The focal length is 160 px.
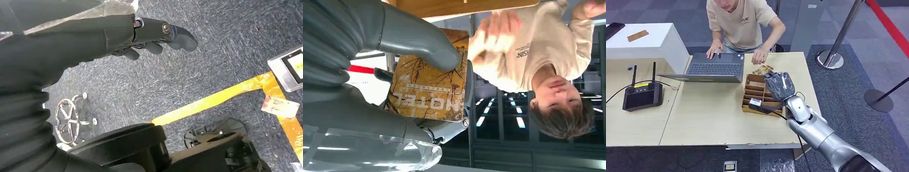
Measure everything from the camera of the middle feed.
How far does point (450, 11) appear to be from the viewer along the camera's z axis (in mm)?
205

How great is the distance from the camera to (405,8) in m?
0.21
